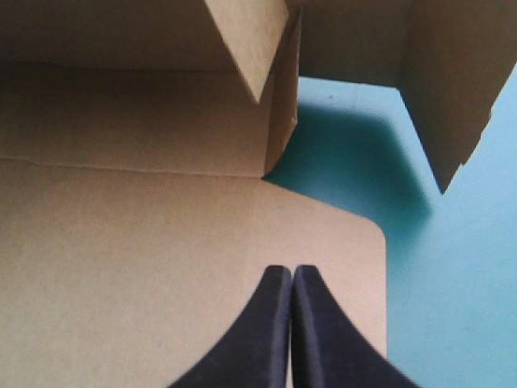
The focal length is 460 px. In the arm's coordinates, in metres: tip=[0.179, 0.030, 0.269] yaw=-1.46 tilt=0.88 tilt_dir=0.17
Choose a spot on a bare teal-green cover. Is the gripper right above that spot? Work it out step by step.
Bare teal-green cover: at (510, 284)
Where the gripper would land: (303, 380)
Offset right in the image ≈ 0.139 m
Offset up in the image ≈ 0.062 m
Image right, in the arm's axes = (cos(yaw), sin(yaw)) = (cos(-1.46), sin(-1.46)) = (0.111, -0.994)
Image up, in the arm's axes = (-sin(yaw), cos(yaw)) = (0.994, 0.111)
Move = offset right × image right + offset up × image up = 0.139 × (0.111, -0.994) + 0.062 × (0.994, 0.111) = (0.077, -0.131) m
New position = tip + move = (0.179, 0.030) + (0.077, -0.131) = (0.256, -0.101) m
Distance to move = √(0.077² + (-0.131)²) = 0.152 m
Lined up (within 0.02 m)? 0.152 ≥ 0.02, so no
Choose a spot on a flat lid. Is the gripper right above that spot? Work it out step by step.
Flat lid: at (129, 284)
Where the gripper would land: (303, 380)
Offset right in the image ≈ -0.118 m
Offset up in the image ≈ 0.059 m
Image right, in the arm's axes = (cos(yaw), sin(yaw)) = (cos(-1.46), sin(-1.46)) = (0.111, -0.994)
Image up, in the arm's axes = (-sin(yaw), cos(yaw)) = (0.994, 0.111)
Move = offset right × image right + offset up × image up = -0.118 × (0.111, -0.994) + 0.059 × (0.994, 0.111) = (0.046, 0.124) m
New position = tip + move = (0.179, 0.030) + (0.046, 0.124) = (0.225, 0.154) m
Distance to move = √(0.046² + 0.124²) = 0.132 m
Lined up (within 0.02 m)? 0.132 ≥ 0.02, so no
